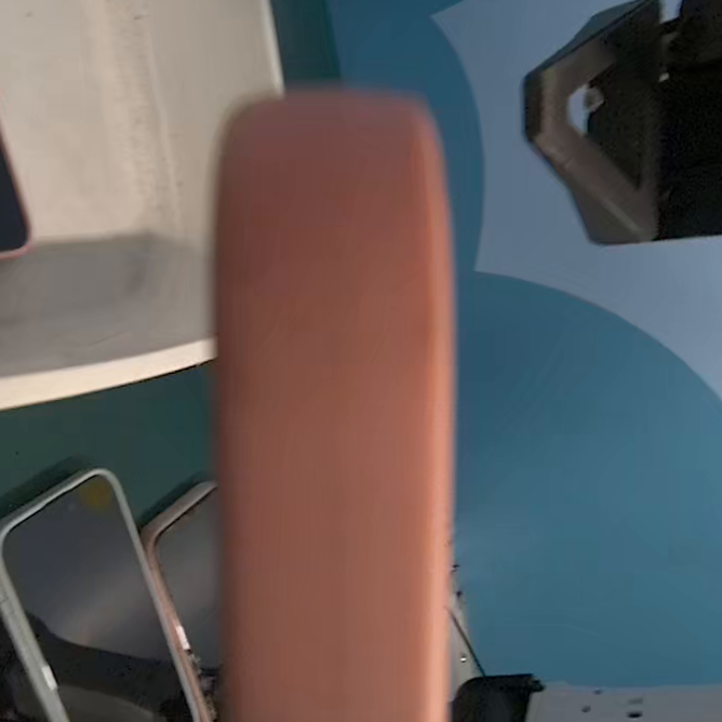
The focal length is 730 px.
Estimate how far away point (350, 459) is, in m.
0.050
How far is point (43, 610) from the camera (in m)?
0.305
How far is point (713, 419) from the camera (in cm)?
66.9
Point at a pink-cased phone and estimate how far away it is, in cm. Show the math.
Pixel: (331, 267)
Opposite edges: (222, 565), (448, 565)
Apparent size = 448 - 222 = 226 px
Actual size ≈ 1.6 cm
Distance from the camera = focal length · actual size / apparent size = 730 · 1.6 / 226 = 5.2 cm
